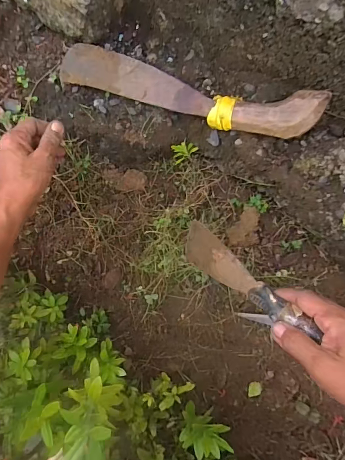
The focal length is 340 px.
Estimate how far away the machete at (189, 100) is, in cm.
41.3
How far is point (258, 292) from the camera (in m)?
0.358
